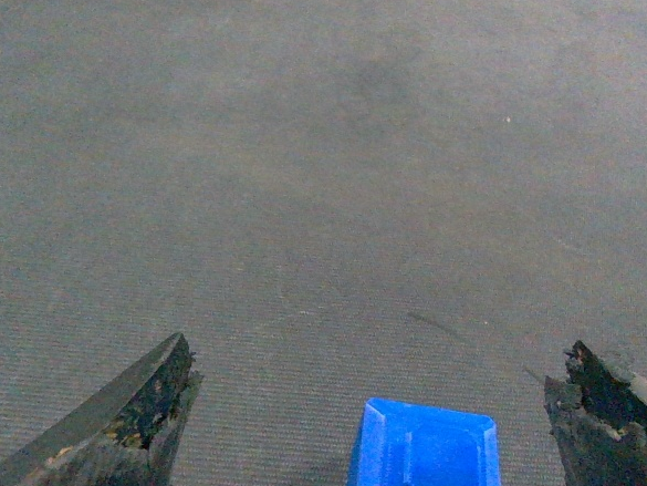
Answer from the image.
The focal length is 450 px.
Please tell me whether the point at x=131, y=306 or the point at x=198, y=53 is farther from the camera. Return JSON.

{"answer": "point at x=198, y=53"}

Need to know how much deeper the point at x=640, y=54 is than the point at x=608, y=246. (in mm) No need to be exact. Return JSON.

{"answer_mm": 257}

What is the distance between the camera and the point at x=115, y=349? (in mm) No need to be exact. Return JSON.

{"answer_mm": 243}

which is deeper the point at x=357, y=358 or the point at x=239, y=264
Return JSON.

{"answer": "point at x=239, y=264"}

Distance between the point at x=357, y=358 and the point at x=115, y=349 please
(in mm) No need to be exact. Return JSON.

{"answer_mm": 130}

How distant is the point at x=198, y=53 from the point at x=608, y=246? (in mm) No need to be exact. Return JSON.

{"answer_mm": 438}

